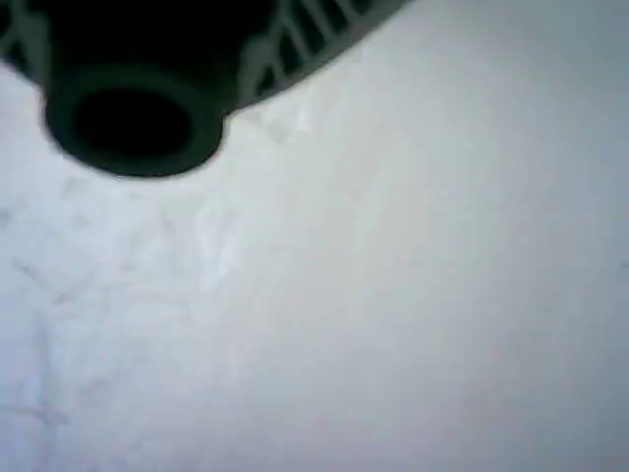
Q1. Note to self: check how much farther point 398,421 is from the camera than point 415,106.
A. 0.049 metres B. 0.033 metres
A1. A

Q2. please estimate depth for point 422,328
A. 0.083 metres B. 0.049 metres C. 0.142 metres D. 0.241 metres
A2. D

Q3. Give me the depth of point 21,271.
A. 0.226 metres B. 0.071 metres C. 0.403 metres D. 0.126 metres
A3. A

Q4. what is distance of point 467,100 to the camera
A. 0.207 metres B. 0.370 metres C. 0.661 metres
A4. A

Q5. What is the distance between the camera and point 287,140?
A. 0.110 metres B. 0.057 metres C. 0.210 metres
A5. C

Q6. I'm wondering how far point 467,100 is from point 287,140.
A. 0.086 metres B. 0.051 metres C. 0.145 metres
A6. A

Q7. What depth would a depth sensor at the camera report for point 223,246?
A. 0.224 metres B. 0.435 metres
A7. A

